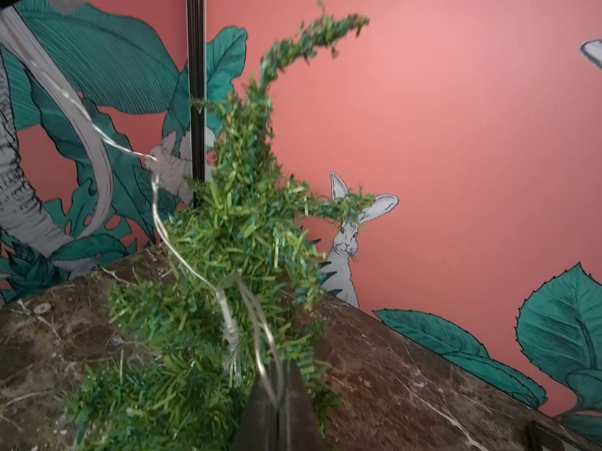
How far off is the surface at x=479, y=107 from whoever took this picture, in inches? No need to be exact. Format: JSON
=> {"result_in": 19}
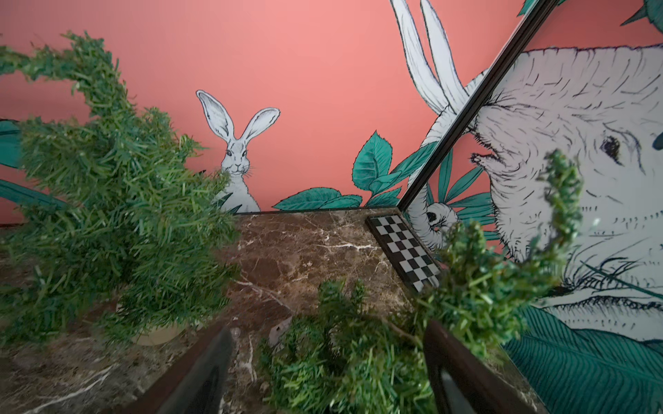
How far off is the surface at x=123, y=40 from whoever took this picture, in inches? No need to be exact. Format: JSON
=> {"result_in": 14}
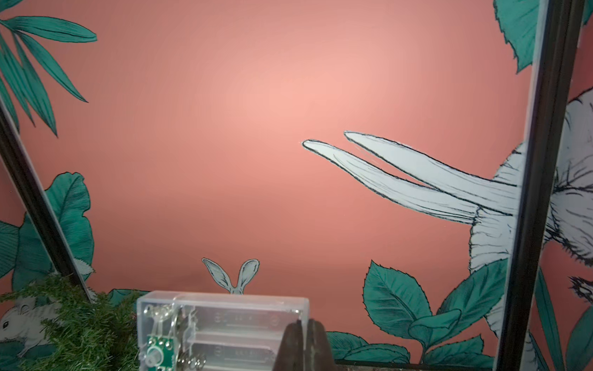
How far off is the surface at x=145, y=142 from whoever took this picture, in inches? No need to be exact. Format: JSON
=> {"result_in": 24}
